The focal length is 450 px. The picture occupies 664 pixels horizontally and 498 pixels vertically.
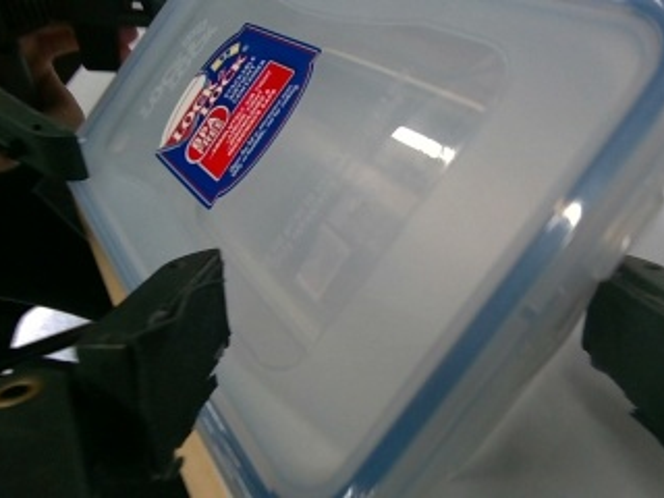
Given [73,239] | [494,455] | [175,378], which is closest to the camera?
[175,378]

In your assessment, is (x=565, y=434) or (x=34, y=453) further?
(x=565, y=434)

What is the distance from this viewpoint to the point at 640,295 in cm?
7.5

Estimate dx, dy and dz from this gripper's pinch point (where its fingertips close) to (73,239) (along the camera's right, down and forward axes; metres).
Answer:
(-0.266, -0.015, 0.343)

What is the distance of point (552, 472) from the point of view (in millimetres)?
118

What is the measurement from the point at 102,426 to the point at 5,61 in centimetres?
22.5

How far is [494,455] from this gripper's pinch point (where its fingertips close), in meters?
0.054

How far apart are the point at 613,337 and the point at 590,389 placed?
0.048 metres

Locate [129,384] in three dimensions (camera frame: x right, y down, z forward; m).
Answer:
(-0.028, 0.019, 0.065)

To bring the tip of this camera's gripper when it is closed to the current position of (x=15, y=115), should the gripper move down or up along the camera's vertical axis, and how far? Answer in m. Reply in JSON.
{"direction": "up", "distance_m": 0.056}

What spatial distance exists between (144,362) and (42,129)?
146 mm

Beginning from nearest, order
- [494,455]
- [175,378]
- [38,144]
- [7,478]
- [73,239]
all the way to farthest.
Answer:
[7,478]
[175,378]
[494,455]
[38,144]
[73,239]

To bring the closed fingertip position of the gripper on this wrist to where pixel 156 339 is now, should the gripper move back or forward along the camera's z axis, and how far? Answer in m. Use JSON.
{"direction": "back", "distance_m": 0.043}

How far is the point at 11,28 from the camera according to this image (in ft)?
0.719

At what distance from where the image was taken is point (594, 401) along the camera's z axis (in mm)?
117

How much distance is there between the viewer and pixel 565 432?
11.9cm

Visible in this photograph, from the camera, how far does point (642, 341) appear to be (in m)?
0.074

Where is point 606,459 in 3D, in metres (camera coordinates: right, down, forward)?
(0.071, 0.055, 0.111)

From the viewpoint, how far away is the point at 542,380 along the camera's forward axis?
11.5 centimetres

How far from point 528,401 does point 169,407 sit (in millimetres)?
90

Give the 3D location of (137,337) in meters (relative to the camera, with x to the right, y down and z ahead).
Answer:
(-0.027, 0.012, 0.065)

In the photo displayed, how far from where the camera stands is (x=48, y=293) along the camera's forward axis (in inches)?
18.15

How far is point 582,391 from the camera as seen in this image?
0.120m

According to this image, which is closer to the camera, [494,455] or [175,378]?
[175,378]

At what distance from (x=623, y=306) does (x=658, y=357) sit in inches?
0.43

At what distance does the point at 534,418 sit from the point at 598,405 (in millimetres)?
17
